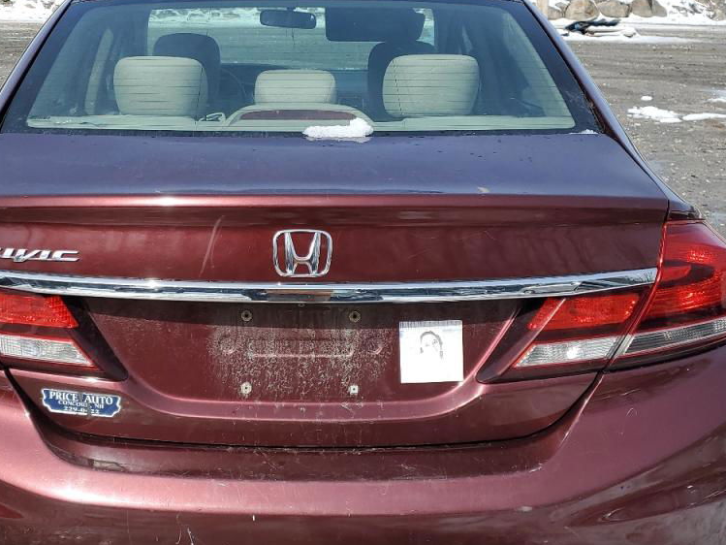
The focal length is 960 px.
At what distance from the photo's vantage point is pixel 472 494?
1785 millimetres

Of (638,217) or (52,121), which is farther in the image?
(52,121)

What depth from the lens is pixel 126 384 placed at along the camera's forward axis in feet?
5.88

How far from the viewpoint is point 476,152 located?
2.09 meters

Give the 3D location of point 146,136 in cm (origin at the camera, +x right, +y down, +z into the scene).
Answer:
(-49, -31, 216)

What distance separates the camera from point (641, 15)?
29850 millimetres

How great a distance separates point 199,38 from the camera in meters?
2.96

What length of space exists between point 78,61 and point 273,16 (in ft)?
2.09

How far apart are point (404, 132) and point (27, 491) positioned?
115 cm

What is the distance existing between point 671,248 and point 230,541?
3.30 feet

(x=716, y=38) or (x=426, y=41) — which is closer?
(x=426, y=41)

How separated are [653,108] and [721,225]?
5152 millimetres

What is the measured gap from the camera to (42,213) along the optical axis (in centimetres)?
176

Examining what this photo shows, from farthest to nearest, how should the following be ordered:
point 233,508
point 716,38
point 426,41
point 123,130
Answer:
point 716,38 → point 426,41 → point 123,130 → point 233,508

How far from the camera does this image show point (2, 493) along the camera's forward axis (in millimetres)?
1751

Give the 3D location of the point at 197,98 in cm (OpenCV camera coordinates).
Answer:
(-44, -46, 251)

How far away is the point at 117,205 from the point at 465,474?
82cm

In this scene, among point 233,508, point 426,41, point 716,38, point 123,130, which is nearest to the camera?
point 233,508

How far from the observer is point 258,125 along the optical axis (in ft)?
7.36

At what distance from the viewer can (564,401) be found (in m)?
1.86

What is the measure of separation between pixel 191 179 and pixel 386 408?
1.88ft

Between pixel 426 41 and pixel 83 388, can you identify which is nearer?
pixel 83 388

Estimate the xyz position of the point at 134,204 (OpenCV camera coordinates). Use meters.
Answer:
(-0.42, -0.13, 1.74)
